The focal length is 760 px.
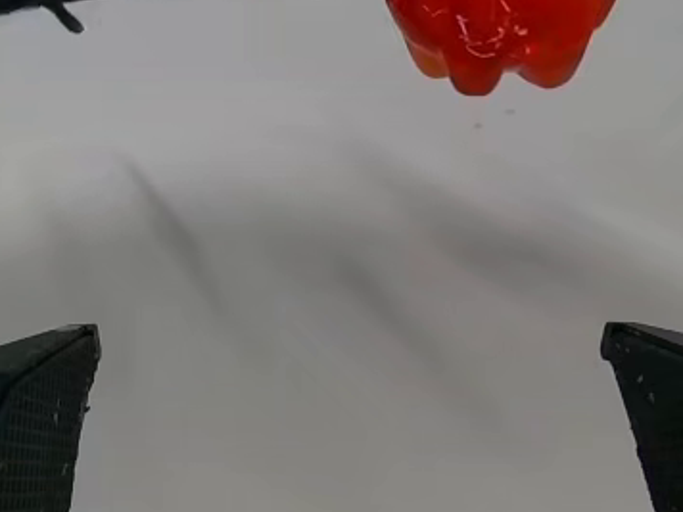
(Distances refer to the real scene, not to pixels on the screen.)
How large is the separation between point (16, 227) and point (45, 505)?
0.321 meters

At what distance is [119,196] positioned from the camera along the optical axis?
0.390 meters

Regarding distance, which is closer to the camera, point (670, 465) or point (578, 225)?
point (670, 465)

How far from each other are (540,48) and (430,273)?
4.63 inches

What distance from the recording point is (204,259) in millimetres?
346

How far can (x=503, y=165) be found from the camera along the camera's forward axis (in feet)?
1.341

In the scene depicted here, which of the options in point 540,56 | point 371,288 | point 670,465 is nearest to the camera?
point 670,465

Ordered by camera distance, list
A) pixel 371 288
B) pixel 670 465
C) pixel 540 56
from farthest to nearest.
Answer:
pixel 371 288, pixel 540 56, pixel 670 465

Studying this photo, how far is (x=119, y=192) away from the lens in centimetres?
39.4

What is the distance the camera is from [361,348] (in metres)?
0.299

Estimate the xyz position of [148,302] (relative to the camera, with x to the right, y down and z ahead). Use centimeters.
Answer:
(-8.3, 2.0, 32.2)

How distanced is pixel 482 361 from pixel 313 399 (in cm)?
6.6

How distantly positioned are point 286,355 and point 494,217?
134 mm

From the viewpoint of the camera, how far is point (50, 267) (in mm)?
342

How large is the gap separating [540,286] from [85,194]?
23.3 centimetres

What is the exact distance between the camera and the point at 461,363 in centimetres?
29.1

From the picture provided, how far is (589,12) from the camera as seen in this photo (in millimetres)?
244

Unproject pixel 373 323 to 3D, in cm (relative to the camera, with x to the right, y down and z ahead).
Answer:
(1.3, 2.8, 31.0)

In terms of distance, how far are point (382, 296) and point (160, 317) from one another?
9.4 centimetres

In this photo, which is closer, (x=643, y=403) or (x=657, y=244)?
(x=643, y=403)

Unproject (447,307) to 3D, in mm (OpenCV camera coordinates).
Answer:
(44, 22, 317)

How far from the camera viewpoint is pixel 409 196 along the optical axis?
1.267ft
